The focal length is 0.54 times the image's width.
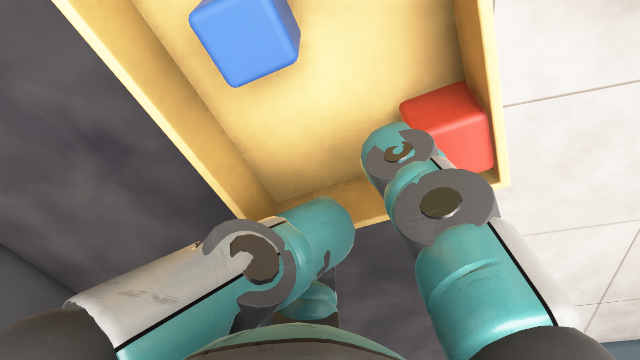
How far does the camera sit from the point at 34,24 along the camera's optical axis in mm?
133

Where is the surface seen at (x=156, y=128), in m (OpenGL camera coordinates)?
(-0.076, 0.024, -0.163)

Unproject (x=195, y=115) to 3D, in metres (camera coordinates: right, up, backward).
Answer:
(-0.049, 0.025, -0.139)

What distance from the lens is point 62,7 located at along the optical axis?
9.7 centimetres

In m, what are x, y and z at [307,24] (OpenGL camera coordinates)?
(-0.005, 0.056, -0.128)

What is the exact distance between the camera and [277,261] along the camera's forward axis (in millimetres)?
81

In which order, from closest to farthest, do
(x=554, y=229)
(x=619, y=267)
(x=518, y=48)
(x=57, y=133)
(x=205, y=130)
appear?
(x=205, y=130) < (x=57, y=133) < (x=518, y=48) < (x=554, y=229) < (x=619, y=267)

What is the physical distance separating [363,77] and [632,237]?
5.613 feet

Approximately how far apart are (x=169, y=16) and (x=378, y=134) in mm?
86

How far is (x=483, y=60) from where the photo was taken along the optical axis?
107 mm

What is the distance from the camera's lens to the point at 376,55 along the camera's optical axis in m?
0.14

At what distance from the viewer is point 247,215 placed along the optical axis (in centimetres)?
15.3

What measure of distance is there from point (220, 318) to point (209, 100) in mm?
105

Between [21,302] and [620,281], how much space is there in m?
2.04

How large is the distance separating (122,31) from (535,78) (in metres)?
1.05

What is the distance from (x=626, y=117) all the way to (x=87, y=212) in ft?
4.28

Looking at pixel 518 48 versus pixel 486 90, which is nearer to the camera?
pixel 486 90

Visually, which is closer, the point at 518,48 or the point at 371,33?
the point at 371,33

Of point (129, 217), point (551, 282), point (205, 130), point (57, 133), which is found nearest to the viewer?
point (551, 282)

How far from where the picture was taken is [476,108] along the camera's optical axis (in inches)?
4.88

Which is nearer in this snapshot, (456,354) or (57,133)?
(456,354)

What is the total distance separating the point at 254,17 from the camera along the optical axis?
102 millimetres

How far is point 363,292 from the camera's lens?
25.4 centimetres
